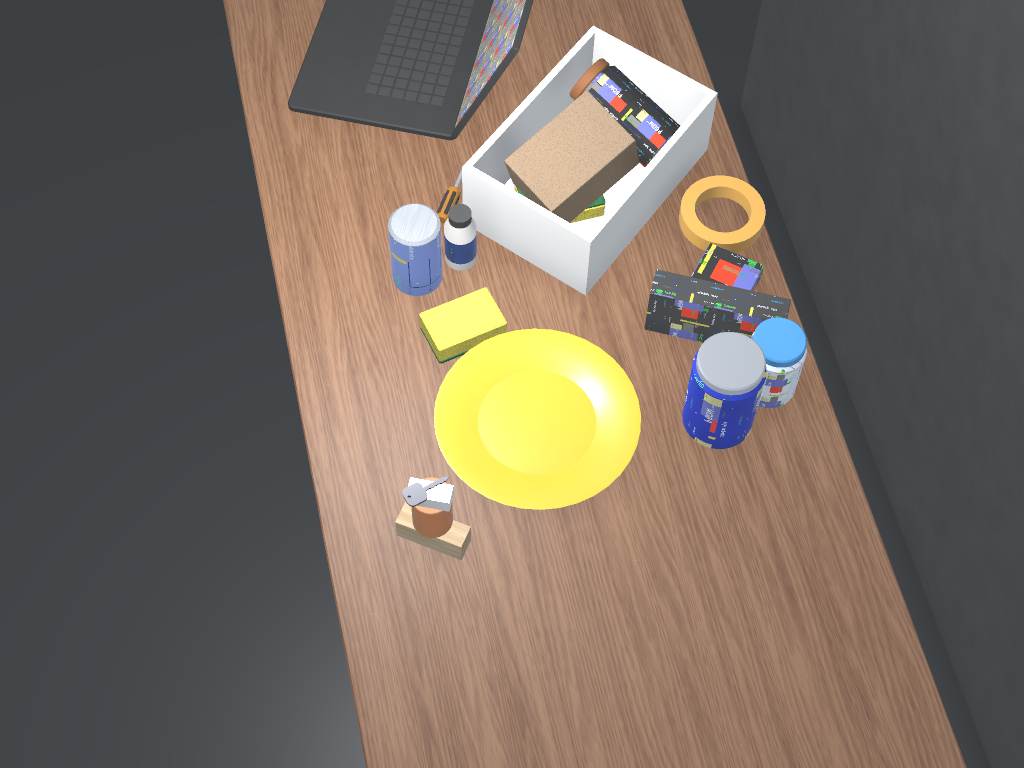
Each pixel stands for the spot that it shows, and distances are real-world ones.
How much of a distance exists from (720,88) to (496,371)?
138.3cm

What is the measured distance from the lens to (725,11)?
340.5 cm

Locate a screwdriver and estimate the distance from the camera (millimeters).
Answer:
[449, 200], 2237 millimeters

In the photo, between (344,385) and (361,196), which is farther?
(361,196)

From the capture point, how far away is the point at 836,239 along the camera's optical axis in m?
2.868

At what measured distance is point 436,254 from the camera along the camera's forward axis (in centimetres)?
212.1

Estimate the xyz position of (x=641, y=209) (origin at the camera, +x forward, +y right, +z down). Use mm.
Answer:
(2196, 171, -230)

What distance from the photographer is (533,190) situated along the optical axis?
2.142 meters

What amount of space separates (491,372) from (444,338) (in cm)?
7.4

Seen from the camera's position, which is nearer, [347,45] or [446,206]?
[446,206]

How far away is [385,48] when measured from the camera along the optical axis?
2380mm

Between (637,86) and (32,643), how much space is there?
1.335 metres

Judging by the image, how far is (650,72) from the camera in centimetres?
224.8

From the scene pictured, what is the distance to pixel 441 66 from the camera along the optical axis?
2366 millimetres

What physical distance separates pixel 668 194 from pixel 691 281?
214 millimetres

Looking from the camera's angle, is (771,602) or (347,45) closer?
(771,602)

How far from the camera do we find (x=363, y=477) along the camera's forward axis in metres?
2.048

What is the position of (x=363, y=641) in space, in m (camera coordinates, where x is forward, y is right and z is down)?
(1.940, -0.173, 0.300)
